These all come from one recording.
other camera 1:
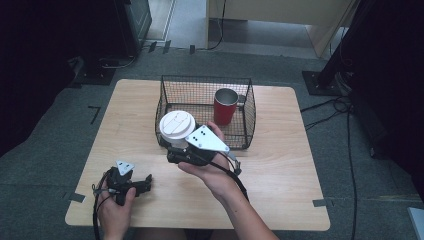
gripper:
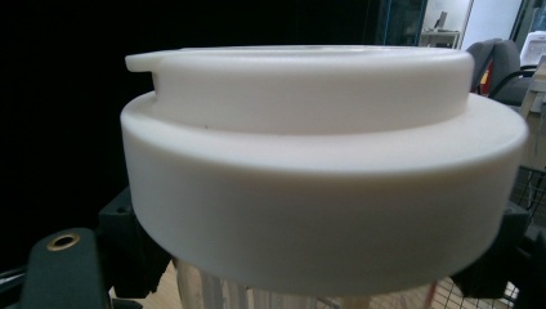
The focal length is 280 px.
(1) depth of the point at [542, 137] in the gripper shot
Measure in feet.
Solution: 3.9 feet
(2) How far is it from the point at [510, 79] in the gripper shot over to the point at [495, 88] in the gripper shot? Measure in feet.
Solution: 0.5 feet
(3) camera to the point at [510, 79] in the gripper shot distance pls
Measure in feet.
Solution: 9.1 feet
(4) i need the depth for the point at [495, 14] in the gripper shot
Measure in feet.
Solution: 12.1 feet
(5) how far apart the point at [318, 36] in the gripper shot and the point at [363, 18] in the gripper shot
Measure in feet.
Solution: 0.7 feet
